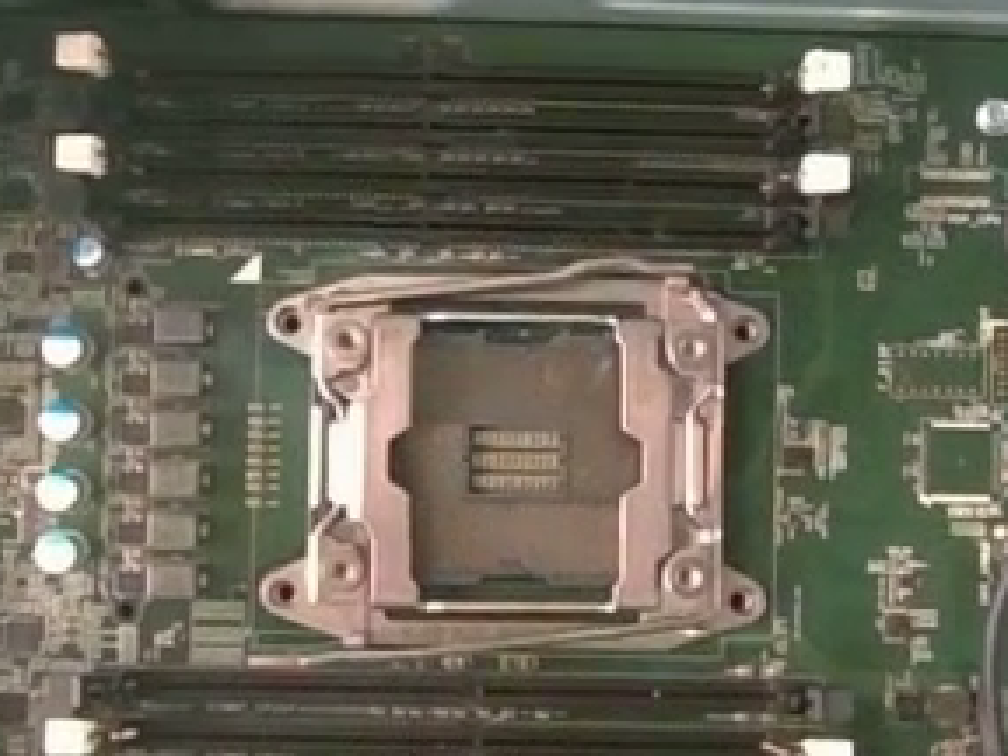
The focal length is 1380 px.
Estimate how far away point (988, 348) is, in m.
0.290
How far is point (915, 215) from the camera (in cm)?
29.1
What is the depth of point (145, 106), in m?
0.284
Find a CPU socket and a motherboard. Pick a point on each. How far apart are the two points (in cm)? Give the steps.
CPU socket: pixel (523, 428), depth: about 28.6 cm
Motherboard: pixel (428, 491), depth: about 28.4 cm
Gap across the image: about 2.3 cm
Depth gap = 28.6 - 28.4 = 0.2 cm
Total distance = sqrt(gap across the image^2 + depth gap^2) = sqrt(2.3^2 + 0.2^2) = 2.3 cm
